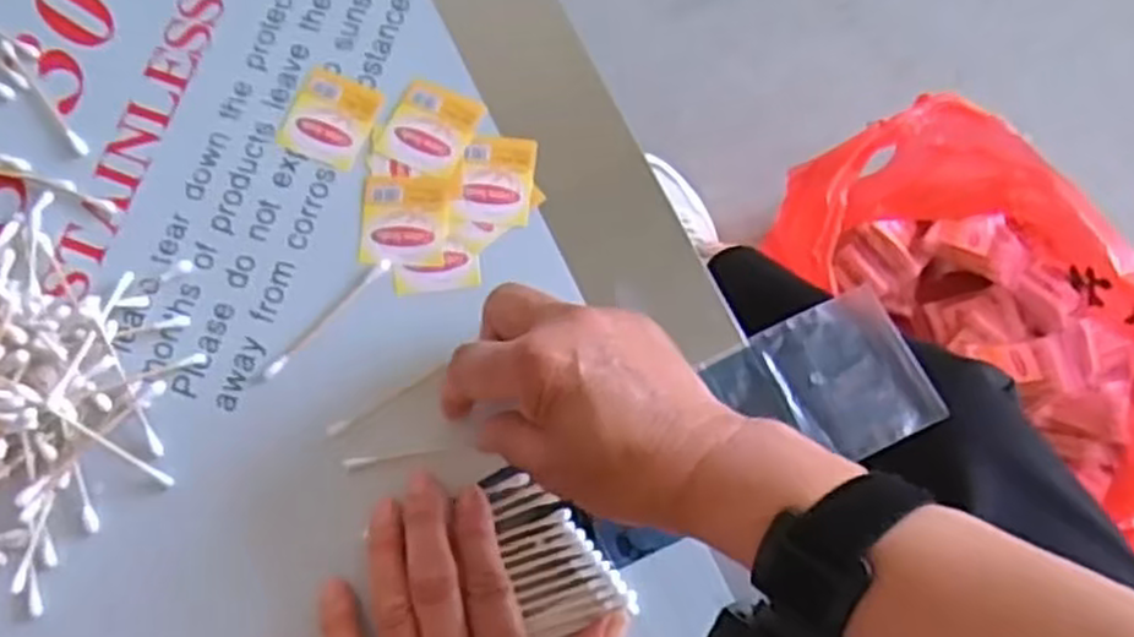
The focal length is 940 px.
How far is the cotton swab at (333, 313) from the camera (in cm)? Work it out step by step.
Opposite edges: (259, 379), (389, 259)
True span ≈ 7.9 cm
Apparent span = sqrt((389 - 259)^2 + (379 - 259)^2) = 177 px
Distance from the camera = focal length * true span / apparent span = 940 * 7.9 / 177 = 42.0 cm
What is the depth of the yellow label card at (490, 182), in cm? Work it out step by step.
Opposite edges: (495, 136), (495, 225)
True span ≈ 4.1 cm
Apparent span = 225 - 136 = 89 px
Distance from the camera = focal length * true span / apparent span = 940 * 4.1 / 89 = 43.3 cm
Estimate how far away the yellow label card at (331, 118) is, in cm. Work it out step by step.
Opposite edges: (349, 78), (312, 160)
True span ≈ 4.3 cm
Apparent span = sqrt((349 - 312)^2 + (160 - 78)^2) = 90 px
Distance from the camera = focal length * true span / apparent span = 940 * 4.3 / 90 = 44.9 cm
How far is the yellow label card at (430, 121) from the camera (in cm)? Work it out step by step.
Opposite edges: (454, 91), (411, 171)
True span ≈ 4.3 cm
Apparent span = sqrt((454 - 411)^2 + (171 - 91)^2) = 91 px
Distance from the camera = focal length * true span / apparent span = 940 * 4.3 / 91 = 44.4 cm
